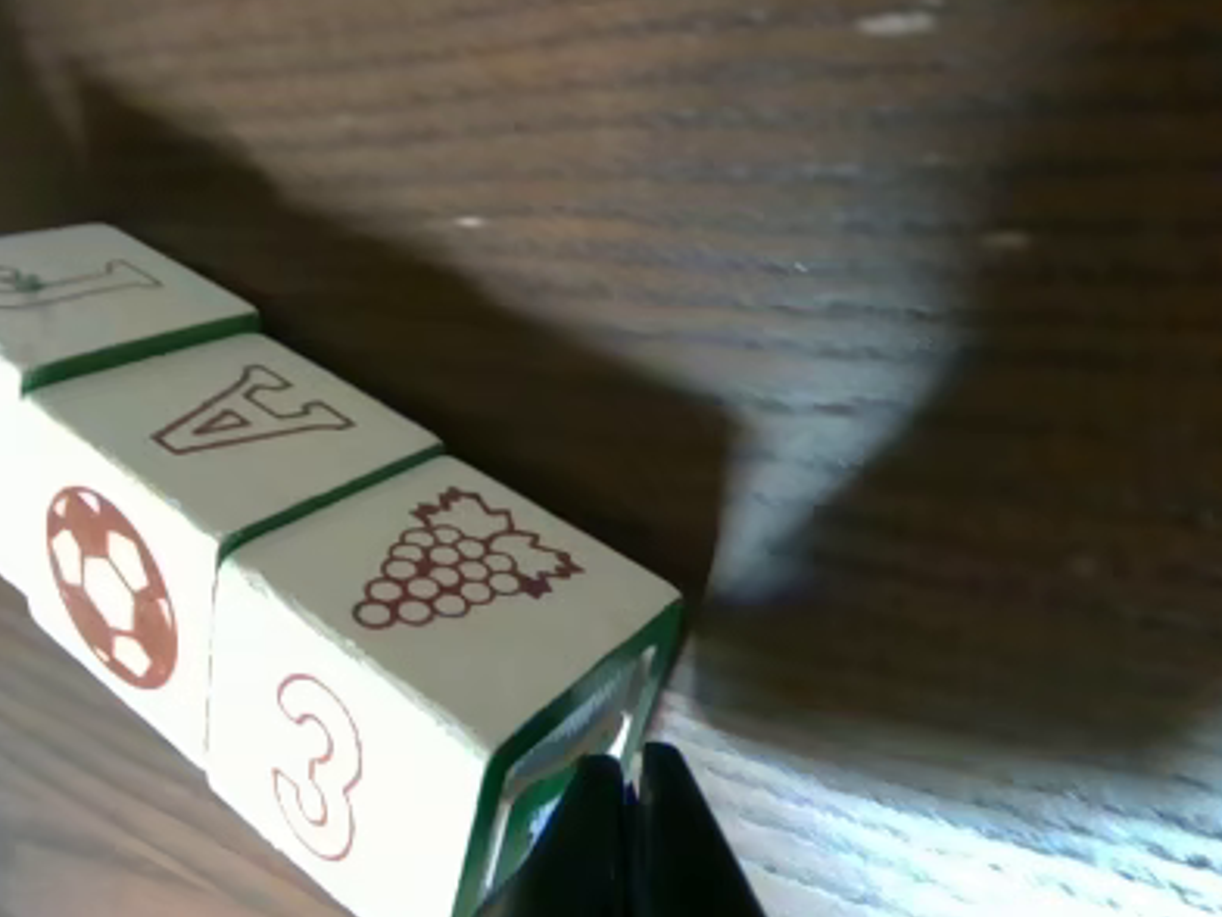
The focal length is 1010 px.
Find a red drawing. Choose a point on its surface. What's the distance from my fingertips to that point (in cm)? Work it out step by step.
Where the fingertips would meet: at (602, 835), depth ≈ 9.5 cm
Red drawing: at (104, 566), depth ≈ 9.7 cm
Ahead = object depth - fingertip depth = 9.7 - 9.5 = 0.2 cm
Right of the fingertips ≈ -4.8 cm
Down from the fingertips ≈ -2.5 cm
Total distance = √(ahead² + right² + down²) = √(0.2² + (-4.8)² + (-2.5)²) = 5.4 cm
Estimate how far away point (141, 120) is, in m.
0.120
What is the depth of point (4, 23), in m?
0.128
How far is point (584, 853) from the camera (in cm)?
7.2
